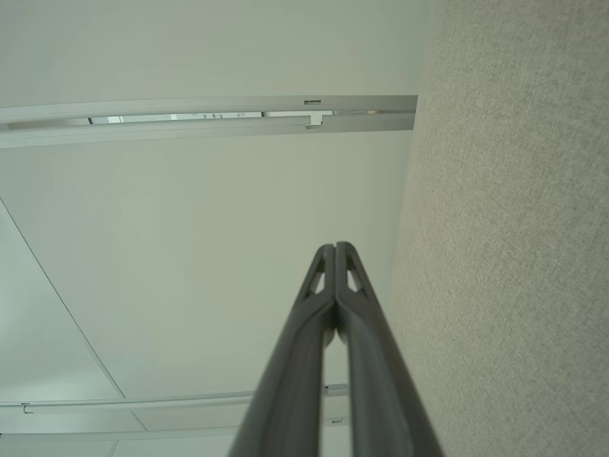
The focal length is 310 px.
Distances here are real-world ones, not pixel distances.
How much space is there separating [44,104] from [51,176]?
16.8cm

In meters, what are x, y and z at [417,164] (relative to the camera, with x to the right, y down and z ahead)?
(0.137, -0.077, 0.368)

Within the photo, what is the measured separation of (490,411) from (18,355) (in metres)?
1.425

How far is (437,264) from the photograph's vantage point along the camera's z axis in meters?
0.301

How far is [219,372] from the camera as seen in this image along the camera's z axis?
1143 mm

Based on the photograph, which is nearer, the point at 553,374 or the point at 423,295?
the point at 553,374

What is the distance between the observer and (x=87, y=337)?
104.0 centimetres

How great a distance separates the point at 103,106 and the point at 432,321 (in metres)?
0.749

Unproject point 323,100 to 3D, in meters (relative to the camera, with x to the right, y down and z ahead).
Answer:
(0.044, -0.275, 0.669)

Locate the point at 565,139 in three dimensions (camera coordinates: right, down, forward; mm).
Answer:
(129, -44, 143)

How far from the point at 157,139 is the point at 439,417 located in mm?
732

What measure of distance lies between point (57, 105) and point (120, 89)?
0.467 feet

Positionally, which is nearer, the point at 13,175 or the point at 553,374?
the point at 553,374

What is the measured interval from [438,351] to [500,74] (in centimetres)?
25.5

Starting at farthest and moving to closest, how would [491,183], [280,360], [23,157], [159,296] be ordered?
[159,296], [23,157], [491,183], [280,360]

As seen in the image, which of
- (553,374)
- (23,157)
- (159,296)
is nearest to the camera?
(553,374)

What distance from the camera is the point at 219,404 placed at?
1205 millimetres

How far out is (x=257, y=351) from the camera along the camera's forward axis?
1086 mm

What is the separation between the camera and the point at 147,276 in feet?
2.994

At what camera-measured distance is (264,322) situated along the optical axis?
1.017m

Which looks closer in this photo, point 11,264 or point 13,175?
point 13,175

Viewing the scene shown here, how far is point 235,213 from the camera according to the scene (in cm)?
80.9

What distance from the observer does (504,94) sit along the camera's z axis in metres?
0.188
